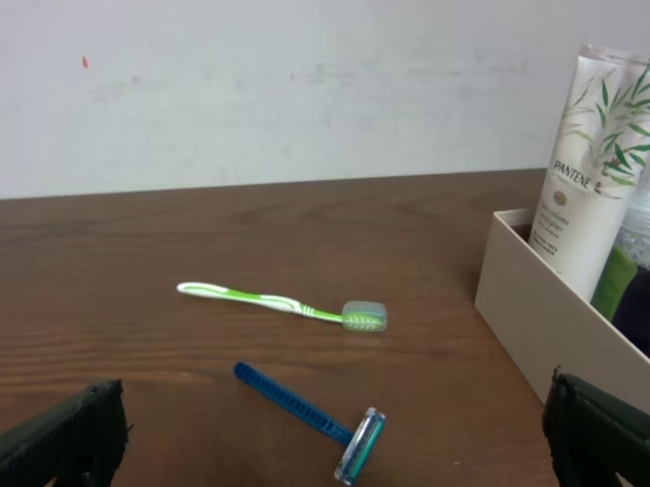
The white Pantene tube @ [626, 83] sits 23.4 centimeters from the camera.
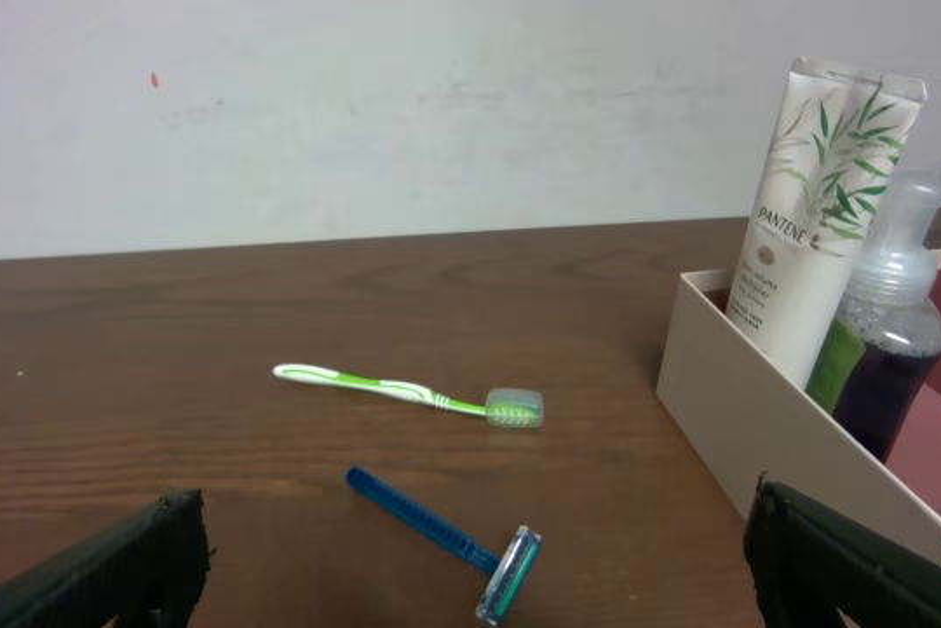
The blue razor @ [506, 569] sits 25.8 centimeters from the camera.
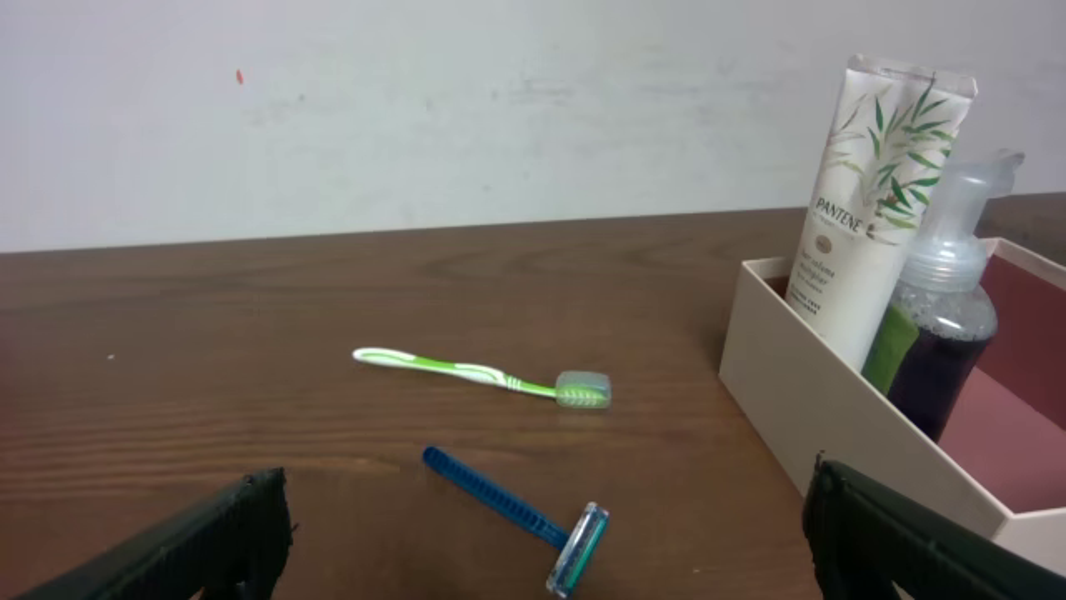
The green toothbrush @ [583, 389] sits 35.5 centimeters from the camera.
